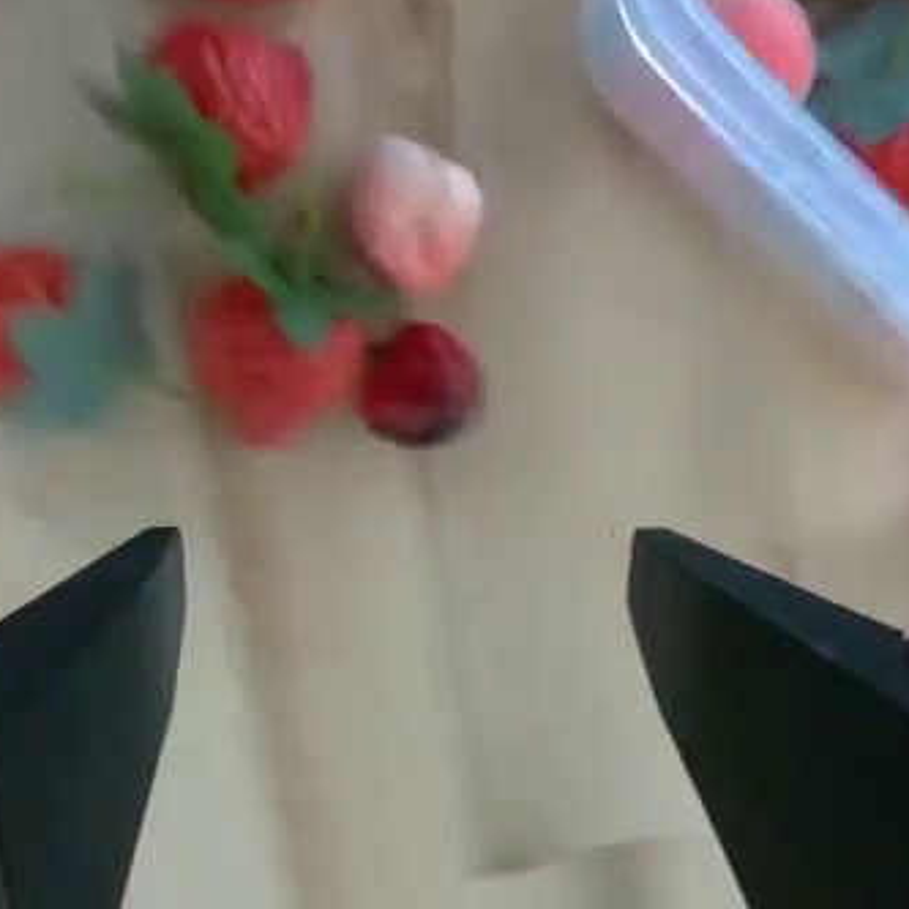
**In the camera image, which way should you move to go from the loose strawberries toward the dark cherry at <419, 383>, right or left?**
right

**Would lifting the loose strawberries straight up in the picture leave it on the right side of the image?**
no

**If the items were listed from top to bottom as they appear in the image, would the pale pink berry come after the loose strawberries?**
no

